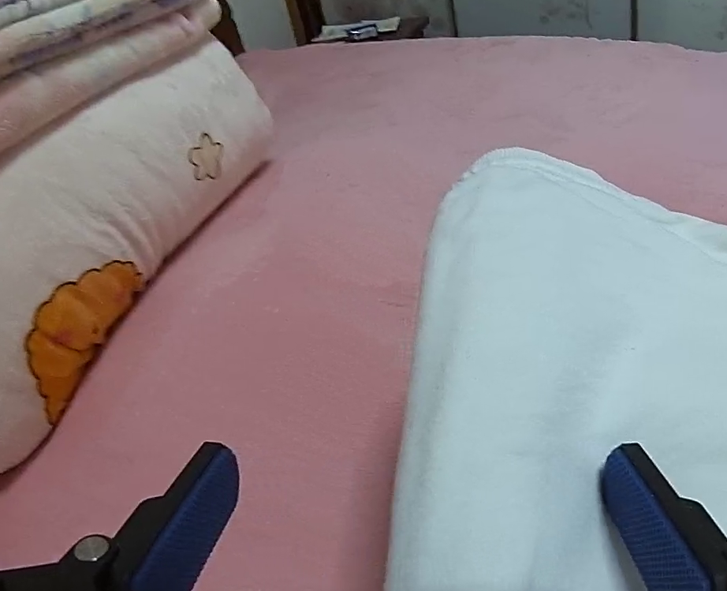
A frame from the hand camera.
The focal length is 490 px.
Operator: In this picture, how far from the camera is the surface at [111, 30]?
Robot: It's roughly 416 millimeters from the lens.
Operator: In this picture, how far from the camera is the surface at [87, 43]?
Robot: It's roughly 397 millimeters from the lens.
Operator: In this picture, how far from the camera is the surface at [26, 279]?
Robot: It's roughly 360 millimeters from the lens.
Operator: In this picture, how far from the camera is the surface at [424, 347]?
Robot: It's roughly 129 millimeters from the lens.
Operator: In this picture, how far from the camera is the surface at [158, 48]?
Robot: It's roughly 484 millimeters from the lens.
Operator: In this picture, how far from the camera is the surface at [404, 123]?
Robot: It's roughly 754 millimeters from the lens.
